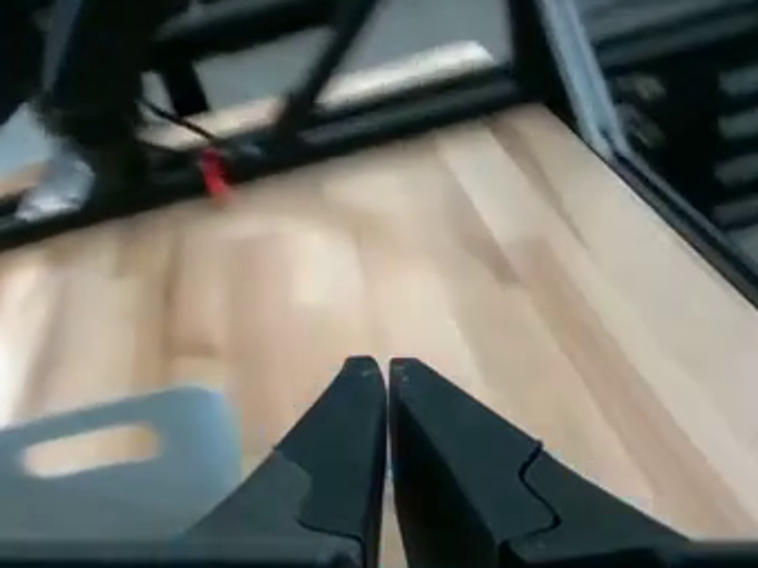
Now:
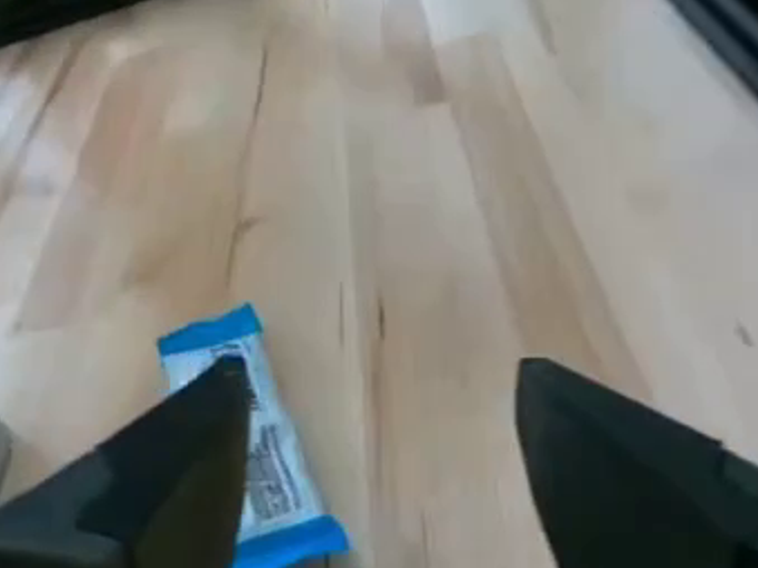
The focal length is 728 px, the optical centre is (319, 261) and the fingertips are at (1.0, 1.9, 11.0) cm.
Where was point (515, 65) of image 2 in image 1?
[565, 260]
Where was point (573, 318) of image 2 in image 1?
[669, 450]
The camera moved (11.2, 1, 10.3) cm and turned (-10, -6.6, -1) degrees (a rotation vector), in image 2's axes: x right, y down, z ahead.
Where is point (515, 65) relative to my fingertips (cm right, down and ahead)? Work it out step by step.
Same point in image 1: (565, 260)
Lens distortion: small
Corrected for the turn = (565, 260) rotated by (10, 6.6, 1) degrees = (669, 134)
Disparity in x = 669 − 515 = 154 px
Pixels from centre = 669 − 319 = 350 px
Depth = (focal length × move right − pixels from centre × move ahead) ÷ disparity = (728 × 11.2 − 350 × 10.3) ÷ 154 = (8153.6 − 3605) ÷ 154 = 4548.6 ÷ 154 = 29.5 cm
Right of the camera = (x − centre x) × depth ÷ focal length = (515 − 319) × 29.5 ÷ 728 = 7.9 cm
Down from the camera = (y − centre y) × depth ÷ focal length = (65 − 261) × 29.5 ÷ 728 = -7.9 cm
From the fingertips = (right, down, depth) − fingertips = (7.9, -7.9, 29.5) − (1.0, 1.9, 11.0) = (6.9, -9.8, 18.5) cm
Would the fingertips close on that exact spot? no
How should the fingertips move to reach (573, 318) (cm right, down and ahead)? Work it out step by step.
Same point in image 1: (669, 450)
Lens distortion: small
Corrected for the turn = (669, 450) rotated by (10, 6.6, 1) degrees = (763, 334)
Disparity in x = 763 − 573 = 190 px
Pixels from centre = 763 − 319 = 444 px
Depth = (focal length × move right − pixels from centre × move ahead) ÷ disparity = (728 × 11.2 − 444 × 10.3) ÷ 190 = (8153.6 − 4573.2) ÷ 190 = 3580.4 ÷ 190 = 18.8 cm
Right of the camera = (x − centre x) × depth ÷ focal length = (573 − 319) × 18.8 ÷ 728 = 6.6 cm
Down from the camera = (y − centre y) × depth ÷ focal length = (318 − 261) × 18.8 ÷ 728 = 1.5 cm
From the fingertips = (right, down, depth) − fingertips = (6.6, 1.5, 18.8) − (1.0, 1.9, 11.0) = (5.6, -0.4, 7.8) cm
Would the fingertips close on that exact spot? no
